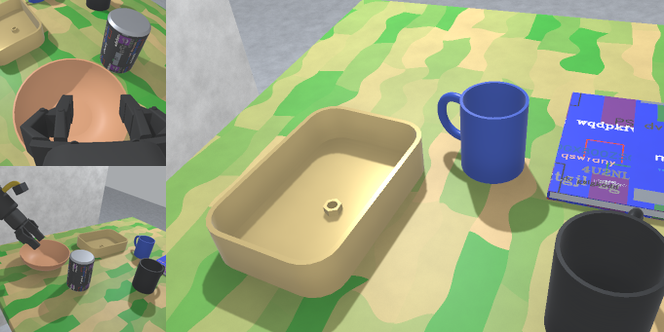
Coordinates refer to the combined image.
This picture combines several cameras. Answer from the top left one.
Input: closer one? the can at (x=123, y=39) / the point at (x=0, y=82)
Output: can at (x=123, y=39)
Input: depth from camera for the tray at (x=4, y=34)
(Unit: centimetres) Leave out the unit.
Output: 33.5
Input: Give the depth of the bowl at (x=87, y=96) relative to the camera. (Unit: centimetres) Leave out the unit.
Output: 25.8
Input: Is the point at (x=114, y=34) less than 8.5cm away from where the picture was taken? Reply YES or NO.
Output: NO
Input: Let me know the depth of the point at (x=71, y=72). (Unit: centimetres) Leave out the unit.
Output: 25.6
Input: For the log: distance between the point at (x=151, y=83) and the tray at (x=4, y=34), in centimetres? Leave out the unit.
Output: 38.1
